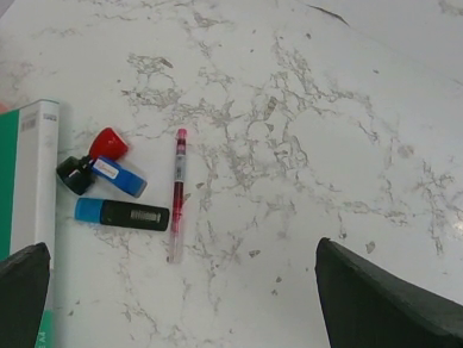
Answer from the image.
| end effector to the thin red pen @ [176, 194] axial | 8.9 inches |
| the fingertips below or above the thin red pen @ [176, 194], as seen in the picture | below |
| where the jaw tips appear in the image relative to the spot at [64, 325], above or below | above |
